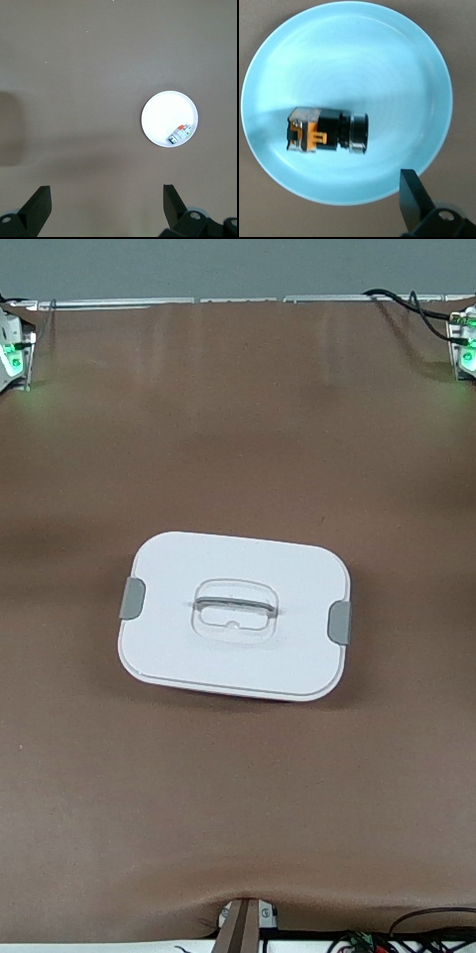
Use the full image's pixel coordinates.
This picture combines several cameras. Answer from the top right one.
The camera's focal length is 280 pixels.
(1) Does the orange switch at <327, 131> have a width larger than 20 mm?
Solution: yes
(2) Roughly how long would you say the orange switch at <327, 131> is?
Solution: roughly 66 mm
